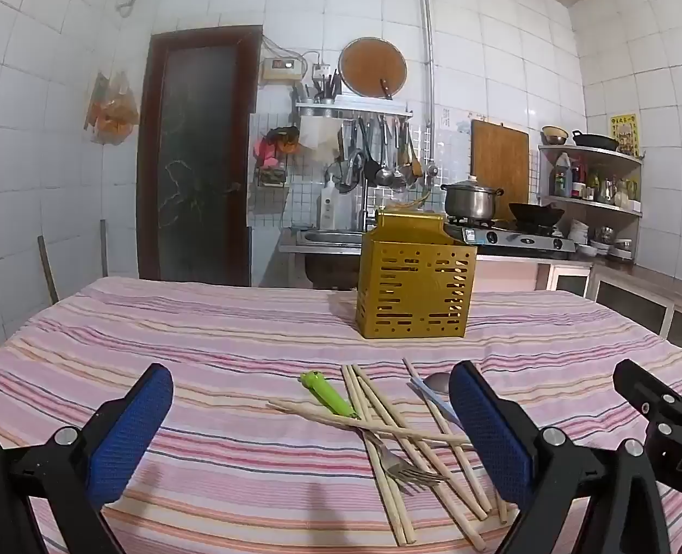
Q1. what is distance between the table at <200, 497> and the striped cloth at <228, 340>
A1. Approx. 23.9 cm.

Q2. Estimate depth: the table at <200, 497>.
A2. Approx. 16.3 cm.

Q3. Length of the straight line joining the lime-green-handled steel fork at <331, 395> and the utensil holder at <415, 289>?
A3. Approx. 20.1 cm.

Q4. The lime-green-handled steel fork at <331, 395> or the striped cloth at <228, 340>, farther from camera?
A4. The striped cloth.

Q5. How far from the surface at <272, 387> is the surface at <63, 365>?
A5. Approx. 22.9 cm.

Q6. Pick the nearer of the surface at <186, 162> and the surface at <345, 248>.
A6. The surface at <345, 248>.

